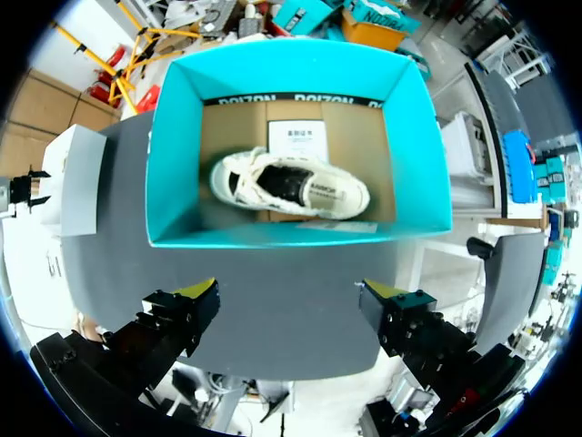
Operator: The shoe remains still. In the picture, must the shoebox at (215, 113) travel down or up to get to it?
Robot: down
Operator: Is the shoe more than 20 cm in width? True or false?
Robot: false
